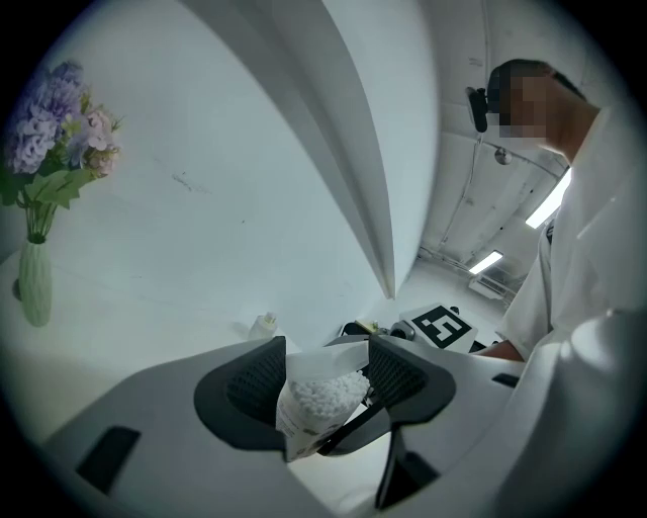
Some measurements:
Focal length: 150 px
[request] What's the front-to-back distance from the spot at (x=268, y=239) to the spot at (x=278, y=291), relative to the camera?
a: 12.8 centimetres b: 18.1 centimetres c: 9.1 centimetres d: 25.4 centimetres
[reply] a: 12.8 centimetres
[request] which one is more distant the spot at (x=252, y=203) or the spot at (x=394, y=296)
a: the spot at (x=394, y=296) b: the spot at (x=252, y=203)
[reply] a: the spot at (x=394, y=296)
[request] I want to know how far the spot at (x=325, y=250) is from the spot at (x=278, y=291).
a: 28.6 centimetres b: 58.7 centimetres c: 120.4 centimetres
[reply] a: 28.6 centimetres
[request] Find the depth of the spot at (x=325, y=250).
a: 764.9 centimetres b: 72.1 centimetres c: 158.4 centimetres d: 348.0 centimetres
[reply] b: 72.1 centimetres
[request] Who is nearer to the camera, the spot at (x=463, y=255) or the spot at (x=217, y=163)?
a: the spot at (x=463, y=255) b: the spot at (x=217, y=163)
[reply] b: the spot at (x=217, y=163)
